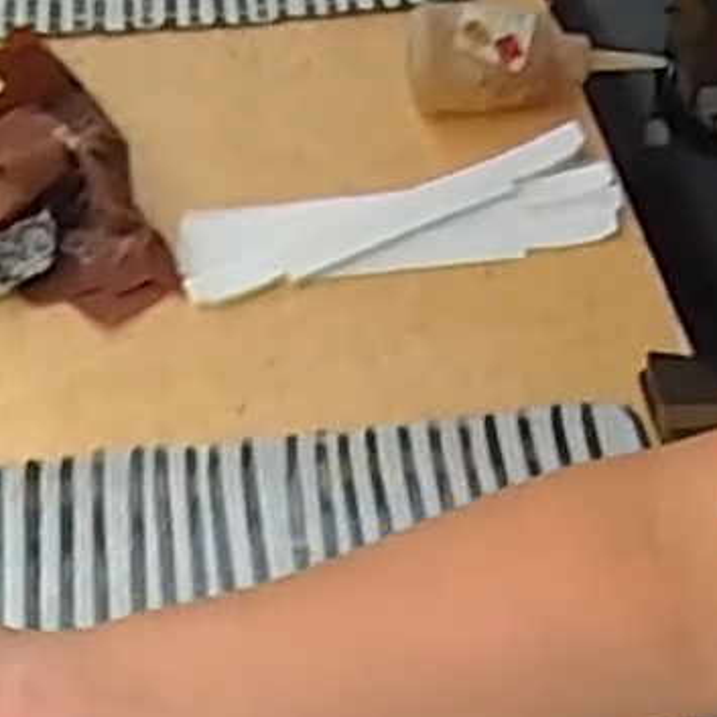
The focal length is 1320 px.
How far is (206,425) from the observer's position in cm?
69.6

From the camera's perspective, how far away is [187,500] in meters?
0.67

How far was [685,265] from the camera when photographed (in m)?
1.60

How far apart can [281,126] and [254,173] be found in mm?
36

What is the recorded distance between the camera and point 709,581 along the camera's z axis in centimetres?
37.2

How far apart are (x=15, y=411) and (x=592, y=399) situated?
306mm

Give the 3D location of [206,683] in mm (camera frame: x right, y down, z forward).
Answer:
(-46, 98, 398)

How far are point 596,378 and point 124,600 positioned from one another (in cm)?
27.4

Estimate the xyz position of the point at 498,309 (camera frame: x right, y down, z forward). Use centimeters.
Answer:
(8.0, -2.7, 75.0)

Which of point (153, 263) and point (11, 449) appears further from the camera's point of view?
point (153, 263)

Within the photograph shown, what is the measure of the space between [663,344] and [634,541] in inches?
14.04

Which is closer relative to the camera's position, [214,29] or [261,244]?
[261,244]

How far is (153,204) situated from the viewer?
2.654 ft

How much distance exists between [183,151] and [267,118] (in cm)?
5.7

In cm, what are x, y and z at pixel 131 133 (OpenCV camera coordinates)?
(-14.1, -13.9, 83.5)

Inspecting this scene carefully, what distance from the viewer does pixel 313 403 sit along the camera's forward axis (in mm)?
706

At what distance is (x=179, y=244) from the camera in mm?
771

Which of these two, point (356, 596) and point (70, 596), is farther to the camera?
point (70, 596)

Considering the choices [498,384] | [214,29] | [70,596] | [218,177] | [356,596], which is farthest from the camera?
[214,29]

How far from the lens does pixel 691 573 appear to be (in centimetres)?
37.3

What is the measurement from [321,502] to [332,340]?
10.8 centimetres

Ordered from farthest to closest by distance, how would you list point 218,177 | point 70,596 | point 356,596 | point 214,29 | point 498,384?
point 214,29 → point 218,177 → point 498,384 → point 70,596 → point 356,596

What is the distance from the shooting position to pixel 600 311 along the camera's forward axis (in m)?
0.75
